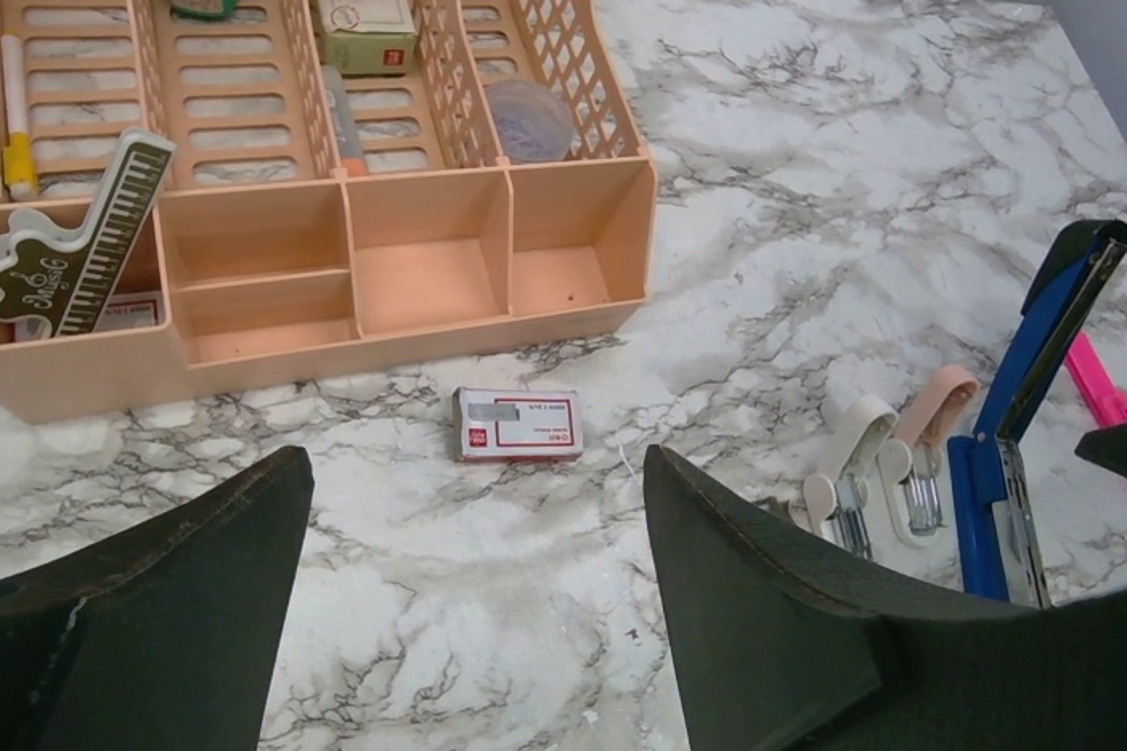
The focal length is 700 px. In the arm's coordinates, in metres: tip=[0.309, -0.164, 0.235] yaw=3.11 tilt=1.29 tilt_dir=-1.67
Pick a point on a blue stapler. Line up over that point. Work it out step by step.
Blue stapler: pixel (996, 533)
Spot straight below the gripper: (386, 585)
Offset right in the picture ≈ 0.369 m
Offset up in the picture ≈ 0.035 m
Picture right, in the arm's axes = (cos(yaw), sin(yaw)) = (cos(3.11), sin(3.11)) = (-1.000, 0.032)
Picture up, in the arm's axes = (-sin(yaw), cos(yaw)) = (-0.032, -1.000)
Move = offset right × picture right + offset up × picture up = 0.369 × (-1.000, 0.032) + 0.035 × (-0.032, -1.000) = (-0.370, -0.023) m
New position = tip + move = (0.309, -0.164) + (-0.370, -0.023) = (-0.061, -0.187) m
Length of the move = √((-0.370)² + (-0.023)²) = 0.371 m
Lined up already (within 0.02 m)? 0.371 ≥ 0.02, so no
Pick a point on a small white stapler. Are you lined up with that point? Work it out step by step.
Small white stapler: pixel (835, 487)
Spot straight below the gripper: (386, 585)
Offset right in the picture ≈ 0.250 m
Offset up in the picture ≈ 0.056 m
Picture right, in the arm's axes = (cos(yaw), sin(yaw)) = (cos(3.11), sin(3.11)) = (-1.000, 0.032)
Picture up, in the arm's axes = (-sin(yaw), cos(yaw)) = (-0.032, -1.000)
Move = offset right × picture right + offset up × picture up = 0.250 × (-1.000, 0.032) + 0.056 × (-0.032, -1.000) = (-0.252, -0.048) m
New position = tip + move = (0.309, -0.164) + (-0.252, -0.048) = (0.057, -0.212) m
Length of the move = √((-0.252)² + (-0.048)²) = 0.257 m
Lined up (within 0.02 m)? 0.257 ≥ 0.02, so no
